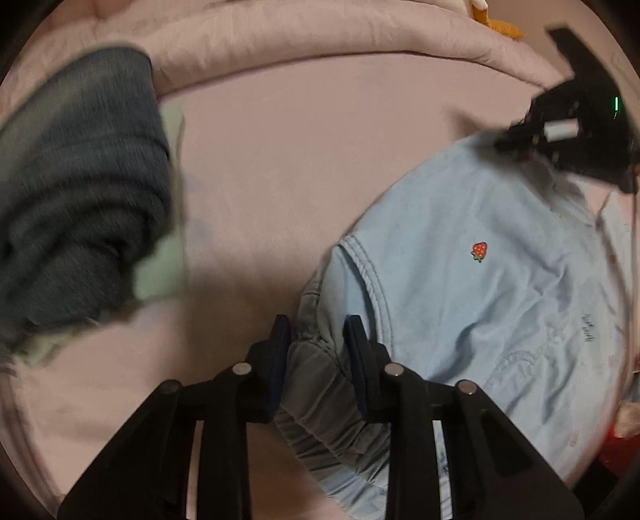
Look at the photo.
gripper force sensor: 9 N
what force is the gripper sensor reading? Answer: 9 N
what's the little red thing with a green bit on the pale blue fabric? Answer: a small strawberry design
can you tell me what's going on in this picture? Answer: a black gripper is reaching toward a light blue garment on a pink sheet, with another black gripper at the garment's far end and folded dark denim off to the left.
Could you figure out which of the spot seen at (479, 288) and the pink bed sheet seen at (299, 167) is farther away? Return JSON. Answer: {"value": "pink bed sheet"}
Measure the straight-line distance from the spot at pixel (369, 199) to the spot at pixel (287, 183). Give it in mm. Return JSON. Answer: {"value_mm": 60}
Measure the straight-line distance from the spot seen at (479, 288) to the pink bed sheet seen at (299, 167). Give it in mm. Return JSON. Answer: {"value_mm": 160}
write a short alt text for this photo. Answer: black robot grippers handling a light blue garment on a pink bed, beside a folded piece of dark denim.
